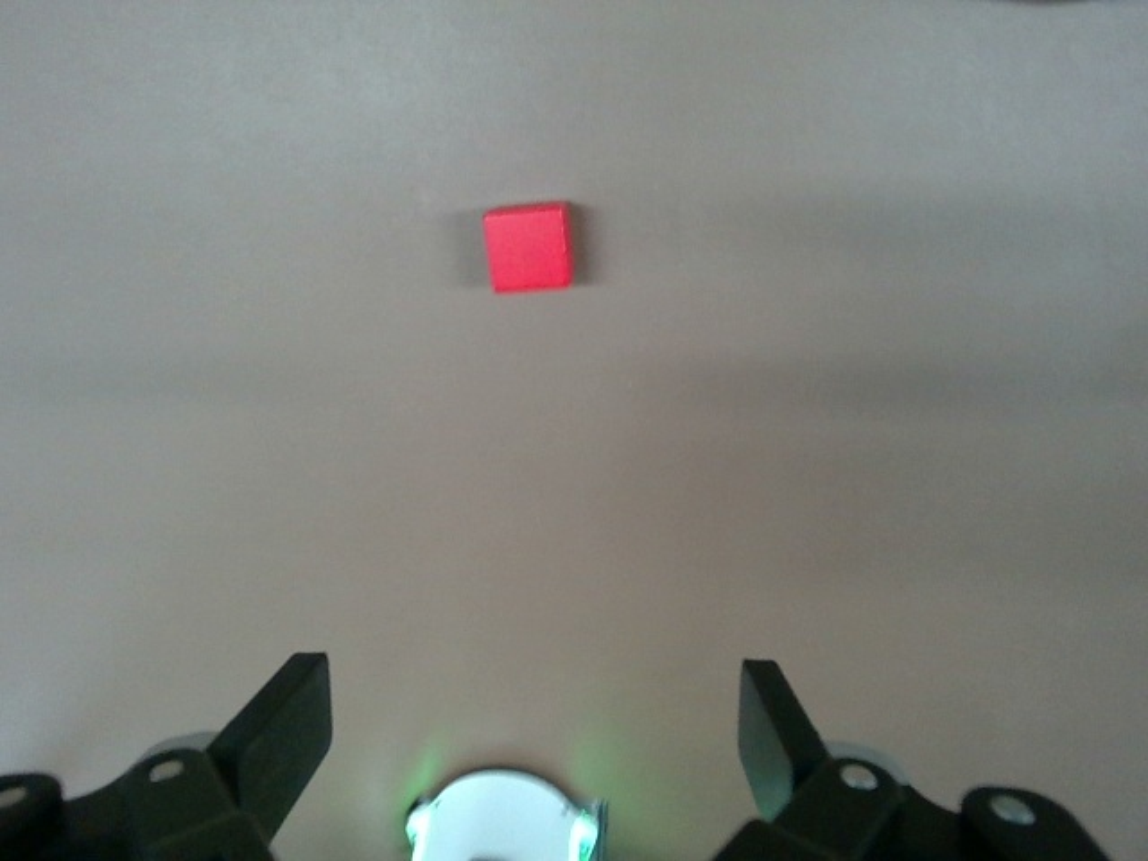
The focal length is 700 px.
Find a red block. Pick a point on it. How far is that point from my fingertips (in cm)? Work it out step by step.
Where the fingertips would meet: pixel (535, 701), depth: about 16.4 cm
Red block: pixel (528, 237), depth: about 42.5 cm
Forward = object depth - fingertip depth = 42.5 - 16.4 = 26.1 cm
Right of the fingertips: about -2.1 cm
Down from the fingertips: about -18.5 cm
Total distance = sqrt(forward^2 + right^2 + down^2) = sqrt(26.1^2 + (-2.1)^2 + (-18.5)^2) = 32.1 cm
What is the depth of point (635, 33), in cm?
42.4
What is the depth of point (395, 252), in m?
0.48
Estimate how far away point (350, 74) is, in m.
0.44
